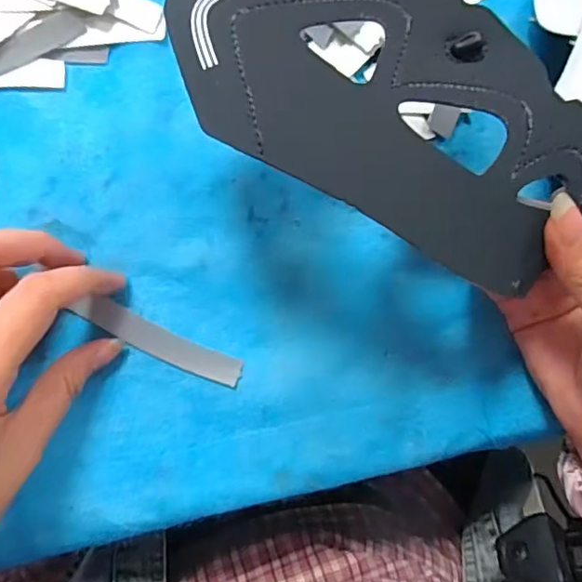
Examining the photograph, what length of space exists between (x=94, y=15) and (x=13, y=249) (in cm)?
12.2

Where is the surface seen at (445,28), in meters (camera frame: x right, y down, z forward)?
(0.058, -0.098, 0.193)

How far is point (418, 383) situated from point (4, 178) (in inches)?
8.69

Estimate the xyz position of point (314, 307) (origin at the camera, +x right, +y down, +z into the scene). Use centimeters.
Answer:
(1.1, 0.8, 25.5)

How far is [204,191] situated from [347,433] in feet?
0.44

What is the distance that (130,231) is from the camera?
25.2 cm

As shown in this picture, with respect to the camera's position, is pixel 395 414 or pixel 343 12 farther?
pixel 395 414

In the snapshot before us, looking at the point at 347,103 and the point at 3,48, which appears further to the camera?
the point at 3,48

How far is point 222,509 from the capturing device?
0.25m

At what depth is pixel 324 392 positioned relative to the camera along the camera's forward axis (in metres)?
0.25

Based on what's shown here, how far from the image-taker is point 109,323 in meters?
0.25

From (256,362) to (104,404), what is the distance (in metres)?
0.07

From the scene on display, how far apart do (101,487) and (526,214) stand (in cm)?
21.4

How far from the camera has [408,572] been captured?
0.33 meters

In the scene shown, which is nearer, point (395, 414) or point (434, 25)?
point (434, 25)

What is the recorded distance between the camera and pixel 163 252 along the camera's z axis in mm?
254

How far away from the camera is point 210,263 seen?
0.838 feet

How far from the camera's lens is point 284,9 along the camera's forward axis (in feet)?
0.62

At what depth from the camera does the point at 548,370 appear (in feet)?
0.81

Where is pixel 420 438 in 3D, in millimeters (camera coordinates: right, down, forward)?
(63, 71, 259)

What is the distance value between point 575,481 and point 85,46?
1.032 feet
